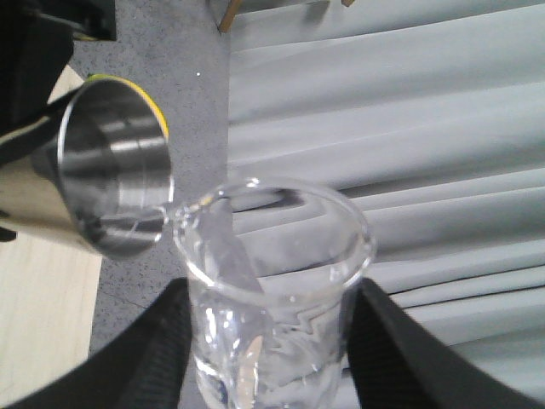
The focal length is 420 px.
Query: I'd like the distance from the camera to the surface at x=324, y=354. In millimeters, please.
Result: 75 millimeters.
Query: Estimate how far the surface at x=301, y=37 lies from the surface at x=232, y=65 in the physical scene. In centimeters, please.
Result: 15.1 centimeters.
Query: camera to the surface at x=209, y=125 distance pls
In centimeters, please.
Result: 70.7 centimeters.
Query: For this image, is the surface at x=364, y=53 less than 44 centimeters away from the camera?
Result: Nope.
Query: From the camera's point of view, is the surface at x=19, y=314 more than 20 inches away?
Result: Nope.
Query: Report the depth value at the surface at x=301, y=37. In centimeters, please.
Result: 85.6 centimeters.
